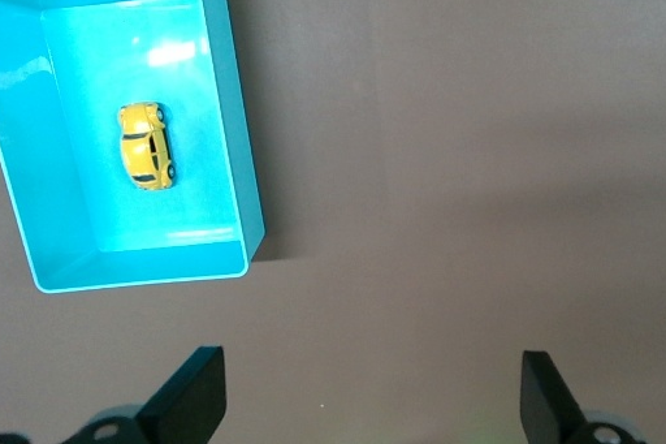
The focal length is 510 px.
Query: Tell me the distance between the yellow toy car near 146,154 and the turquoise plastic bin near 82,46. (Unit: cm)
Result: 15.4 centimeters
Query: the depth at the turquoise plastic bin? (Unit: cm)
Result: 59.0 centimeters
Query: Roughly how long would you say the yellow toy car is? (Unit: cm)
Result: 10.3 centimeters
